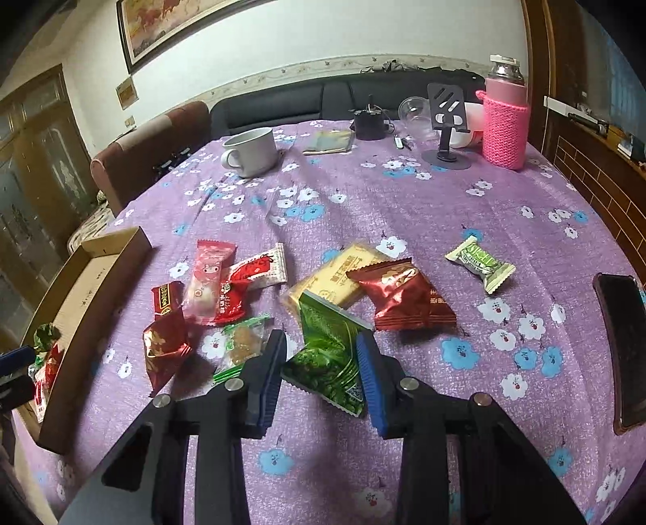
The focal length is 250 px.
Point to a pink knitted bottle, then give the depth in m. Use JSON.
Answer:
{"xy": [505, 121], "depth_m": 0.236}

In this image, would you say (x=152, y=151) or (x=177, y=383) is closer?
(x=177, y=383)

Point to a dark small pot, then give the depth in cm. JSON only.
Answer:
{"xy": [370, 121], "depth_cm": 39.4}

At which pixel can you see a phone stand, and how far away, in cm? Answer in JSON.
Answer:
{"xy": [446, 117], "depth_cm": 27.9}

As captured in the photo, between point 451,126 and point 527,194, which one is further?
point 451,126

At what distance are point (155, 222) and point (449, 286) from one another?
40.7cm

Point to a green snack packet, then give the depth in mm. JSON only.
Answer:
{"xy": [329, 355], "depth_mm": 117}

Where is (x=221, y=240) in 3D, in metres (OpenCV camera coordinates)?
(-0.113, -0.035, 0.260)

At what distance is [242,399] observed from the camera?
0.07 metres

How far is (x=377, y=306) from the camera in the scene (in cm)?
14.9

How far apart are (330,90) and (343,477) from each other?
1510 mm

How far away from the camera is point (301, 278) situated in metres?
0.20

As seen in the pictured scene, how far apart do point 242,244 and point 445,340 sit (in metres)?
0.20

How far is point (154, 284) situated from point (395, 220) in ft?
0.87

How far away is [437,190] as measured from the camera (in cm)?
26.5

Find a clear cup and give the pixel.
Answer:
(414, 113)

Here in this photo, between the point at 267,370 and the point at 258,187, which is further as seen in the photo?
the point at 258,187

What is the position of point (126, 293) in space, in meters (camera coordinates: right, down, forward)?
(-0.233, 0.026, 0.228)

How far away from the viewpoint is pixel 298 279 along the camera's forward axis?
202mm

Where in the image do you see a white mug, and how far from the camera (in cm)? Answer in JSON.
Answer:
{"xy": [252, 152], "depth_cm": 33.5}

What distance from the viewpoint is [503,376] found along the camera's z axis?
11.6cm

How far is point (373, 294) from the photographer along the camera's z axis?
0.16m

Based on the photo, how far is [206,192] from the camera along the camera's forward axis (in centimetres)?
35.2
